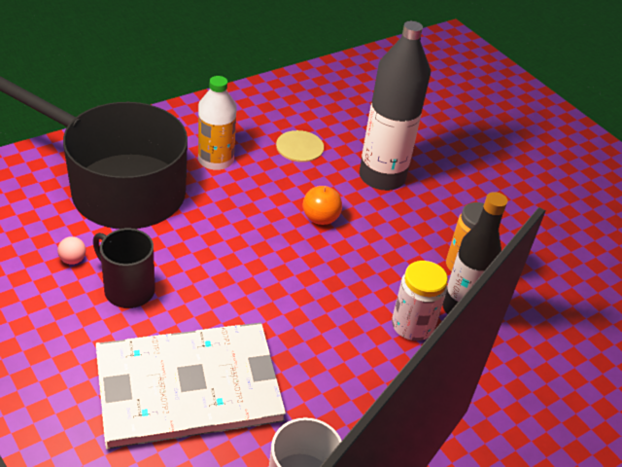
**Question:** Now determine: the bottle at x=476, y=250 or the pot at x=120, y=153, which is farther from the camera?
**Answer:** pot

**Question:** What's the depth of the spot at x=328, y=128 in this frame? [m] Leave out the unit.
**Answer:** 1.68

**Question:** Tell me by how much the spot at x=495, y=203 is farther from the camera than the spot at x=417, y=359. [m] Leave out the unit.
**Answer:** 0.51

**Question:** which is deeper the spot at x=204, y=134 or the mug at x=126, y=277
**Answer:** spot at x=204, y=134

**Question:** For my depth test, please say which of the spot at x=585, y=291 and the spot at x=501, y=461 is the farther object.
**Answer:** spot at x=585, y=291

